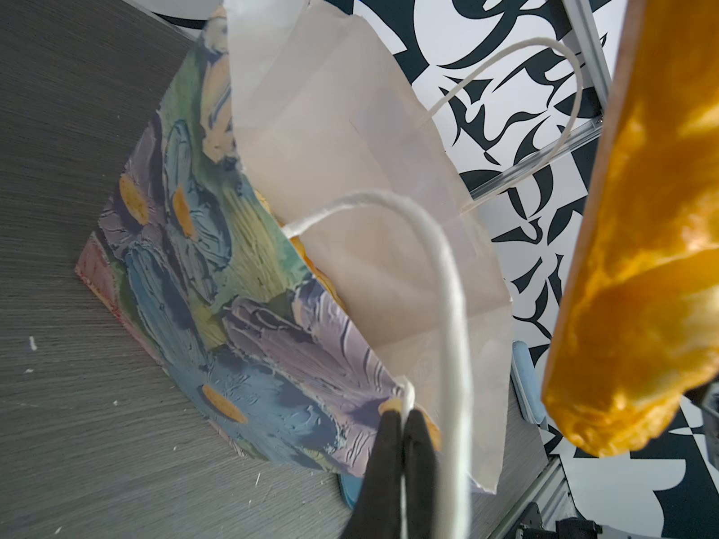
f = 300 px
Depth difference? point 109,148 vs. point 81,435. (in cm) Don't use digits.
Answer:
Seven centimetres.
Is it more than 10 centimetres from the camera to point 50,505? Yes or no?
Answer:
Yes.
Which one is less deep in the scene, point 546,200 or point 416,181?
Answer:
Point 416,181.
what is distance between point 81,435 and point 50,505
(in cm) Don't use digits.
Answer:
Four centimetres.
